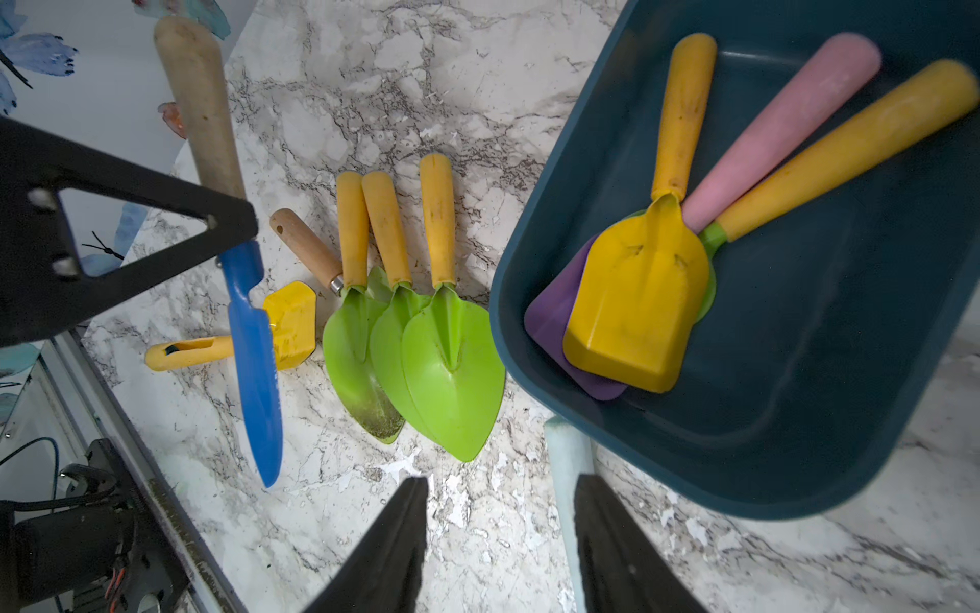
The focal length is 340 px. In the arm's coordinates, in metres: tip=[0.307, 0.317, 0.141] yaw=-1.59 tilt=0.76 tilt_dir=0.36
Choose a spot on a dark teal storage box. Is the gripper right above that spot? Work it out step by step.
Dark teal storage box: at (822, 337)
Going straight down, the gripper lands at: (557, 445)
Error right in the picture ~ 0.134 m
Error up in the picture ~ 0.055 m
Picture right, in the arm's axes = (cos(yaw), sin(yaw)) = (cos(-1.59), sin(-1.59)) = (-0.019, -1.000)
Picture up, in the arm's axes = (-sin(yaw), cos(yaw)) = (1.000, -0.019)
Move = error right * picture right + error up * picture up = 0.134 * (-0.019, -1.000) + 0.055 * (1.000, -0.019) = (0.052, -0.135) m
Target = tip + move = (0.307, 0.317) + (0.052, -0.135) = (0.359, 0.182) m
Length of the move = sqrt(0.052**2 + (-0.135)**2) = 0.145 m
Lined up (within 0.02 m)? 0.145 >= 0.02, so no
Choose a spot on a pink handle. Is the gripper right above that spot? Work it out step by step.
Pink handle: at (842, 67)
Going straight down, the gripper lands at: (557, 445)
Error right in the picture ~ 0.138 m
Error up in the picture ~ 0.161 m
Picture right, in the arm's axes = (cos(yaw), sin(yaw)) = (cos(-1.59), sin(-1.59)) = (-0.019, -1.000)
Picture up, in the arm's axes = (-sin(yaw), cos(yaw)) = (1.000, -0.019)
Move = error right * picture right + error up * picture up = 0.138 * (-0.019, -1.000) + 0.161 * (1.000, -0.019) = (0.158, -0.141) m
Target = tip + move = (0.307, 0.317) + (0.158, -0.141) = (0.465, 0.176) m
Length of the move = sqrt(0.158**2 + (-0.141)**2) = 0.212 m
Lined up (within 0.02 m)? 0.212 >= 0.02, so no
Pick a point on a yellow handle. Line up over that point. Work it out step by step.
Yellow handle: at (692, 58)
Going straight down, the gripper lands at: (557, 445)
Error right in the picture ~ 0.087 m
Error up in the picture ~ 0.205 m
Picture right, in the arm's axes = (cos(yaw), sin(yaw)) = (cos(-1.59), sin(-1.59)) = (-0.019, -1.000)
Picture up, in the arm's axes = (-sin(yaw), cos(yaw)) = (1.000, -0.019)
Move = error right * picture right + error up * picture up = 0.087 * (-0.019, -1.000) + 0.205 * (1.000, -0.019) = (0.203, -0.091) m
Target = tip + move = (0.307, 0.317) + (0.203, -0.091) = (0.510, 0.226) m
Length of the move = sqrt(0.203**2 + (-0.091)**2) = 0.222 m
Already lined up (within 0.02 m)? 0.222 >= 0.02, so no
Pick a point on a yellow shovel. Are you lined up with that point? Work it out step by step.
Yellow shovel: at (644, 275)
Going straight down, the gripper lands at: (557, 445)
Error right in the picture ~ 0.051 m
Error up in the picture ~ 0.084 m
Picture right, in the arm's axes = (cos(yaw), sin(yaw)) = (cos(-1.59), sin(-1.59)) = (-0.019, -1.000)
Picture up, in the arm's axes = (-sin(yaw), cos(yaw)) = (1.000, -0.019)
Move = error right * picture right + error up * picture up = 0.051 * (-0.019, -1.000) + 0.084 * (1.000, -0.019) = (0.083, -0.053) m
Target = tip + move = (0.307, 0.317) + (0.083, -0.053) = (0.390, 0.264) m
Length of the move = sqrt(0.083**2 + (-0.053)**2) = 0.098 m
Lined up (within 0.02 m)? 0.098 >= 0.02, so no
